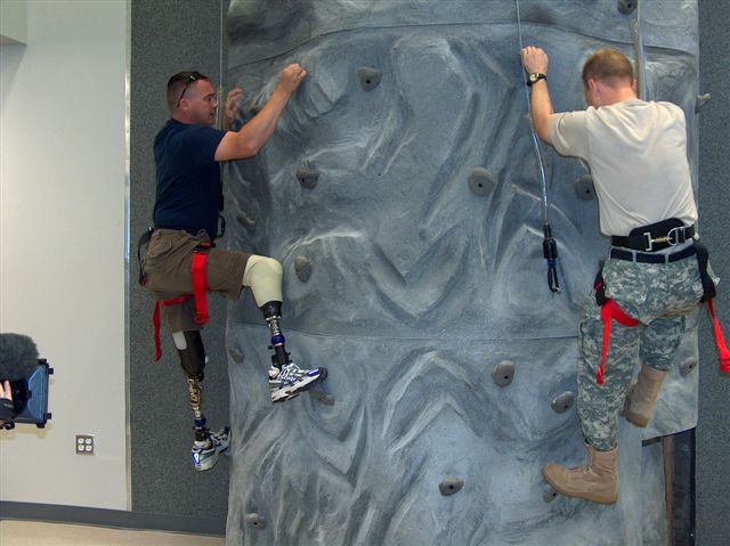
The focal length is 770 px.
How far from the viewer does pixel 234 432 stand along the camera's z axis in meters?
3.17

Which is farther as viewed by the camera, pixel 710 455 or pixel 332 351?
pixel 710 455

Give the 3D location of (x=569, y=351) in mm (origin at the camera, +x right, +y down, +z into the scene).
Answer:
(700, 269, 2621)

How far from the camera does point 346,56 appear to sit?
2.63m

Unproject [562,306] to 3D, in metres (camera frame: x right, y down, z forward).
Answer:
(0.68, 0.11, 2.62)

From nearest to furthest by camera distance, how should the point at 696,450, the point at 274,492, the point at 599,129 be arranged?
the point at 599,129
the point at 274,492
the point at 696,450

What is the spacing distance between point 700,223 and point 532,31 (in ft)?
5.19

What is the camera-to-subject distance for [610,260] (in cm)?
239

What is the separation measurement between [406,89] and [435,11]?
0.89 ft

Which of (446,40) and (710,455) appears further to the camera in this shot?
(710,455)

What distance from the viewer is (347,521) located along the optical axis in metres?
2.66

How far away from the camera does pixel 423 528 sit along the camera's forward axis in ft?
8.35

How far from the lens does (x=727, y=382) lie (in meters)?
3.62

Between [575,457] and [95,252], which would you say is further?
[95,252]

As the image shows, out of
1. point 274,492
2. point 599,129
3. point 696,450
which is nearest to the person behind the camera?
point 599,129

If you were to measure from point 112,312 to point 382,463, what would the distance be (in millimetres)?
2113

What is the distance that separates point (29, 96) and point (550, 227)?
3.04m

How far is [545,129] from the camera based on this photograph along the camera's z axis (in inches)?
95.9

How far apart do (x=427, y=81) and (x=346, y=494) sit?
1437mm

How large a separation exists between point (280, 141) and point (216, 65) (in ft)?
4.25

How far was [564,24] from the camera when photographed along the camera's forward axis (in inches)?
102

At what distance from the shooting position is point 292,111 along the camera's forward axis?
9.12ft

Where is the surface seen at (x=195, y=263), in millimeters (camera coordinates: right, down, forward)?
(-636, -34, 2879)
